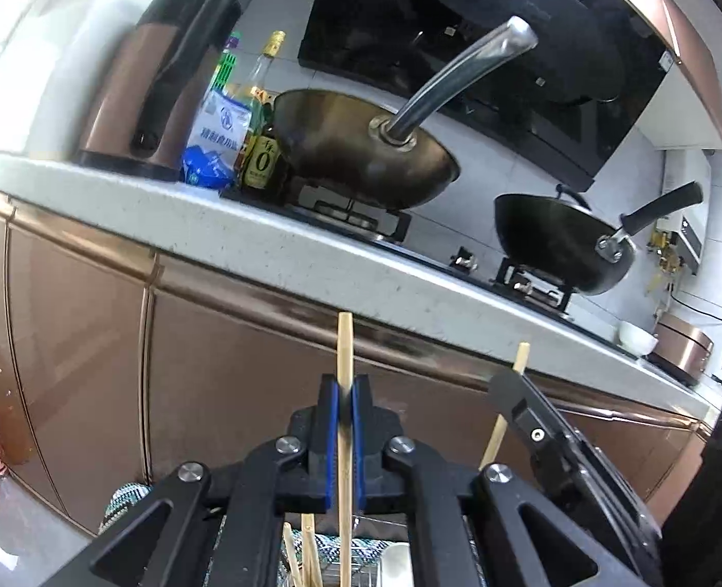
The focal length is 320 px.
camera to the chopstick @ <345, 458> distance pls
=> 11.3 cm
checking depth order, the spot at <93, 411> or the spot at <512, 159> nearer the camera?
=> the spot at <93, 411>
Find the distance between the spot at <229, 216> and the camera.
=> 21.0 cm
